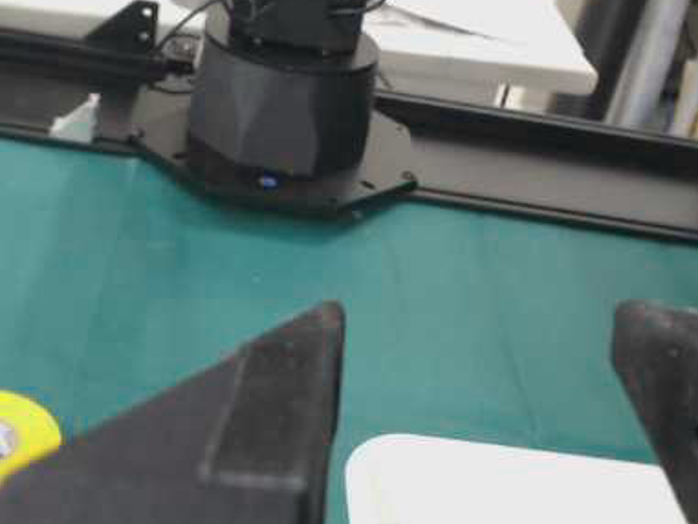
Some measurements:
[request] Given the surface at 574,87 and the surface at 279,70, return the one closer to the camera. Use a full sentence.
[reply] Out of the surface at 574,87 and the surface at 279,70, closest to the camera is the surface at 279,70.
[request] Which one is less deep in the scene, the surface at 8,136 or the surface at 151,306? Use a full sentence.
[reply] Comparing how far the surface at 8,136 and the surface at 151,306 are from the camera, the nearer is the surface at 151,306.
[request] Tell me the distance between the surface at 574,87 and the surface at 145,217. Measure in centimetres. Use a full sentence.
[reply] The surface at 145,217 lies at a distance from the surface at 574,87 of about 64.0 centimetres.
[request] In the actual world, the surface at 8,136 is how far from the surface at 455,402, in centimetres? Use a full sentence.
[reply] A string stretched from the surface at 8,136 to the surface at 455,402 would measure 38.0 centimetres.
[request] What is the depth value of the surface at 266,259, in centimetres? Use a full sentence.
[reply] The surface at 266,259 lies at roughly 74.4 centimetres from the camera.
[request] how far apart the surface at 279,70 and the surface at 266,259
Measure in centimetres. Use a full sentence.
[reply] The Euclidean distance from the surface at 279,70 to the surface at 266,259 measures 12.1 centimetres.
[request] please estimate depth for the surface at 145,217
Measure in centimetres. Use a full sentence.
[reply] The distance between the lens and the surface at 145,217 is 76.2 centimetres.
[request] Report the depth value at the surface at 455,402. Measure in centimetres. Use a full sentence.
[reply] Along the camera's viewing axis, the surface at 455,402 is 65.1 centimetres out.
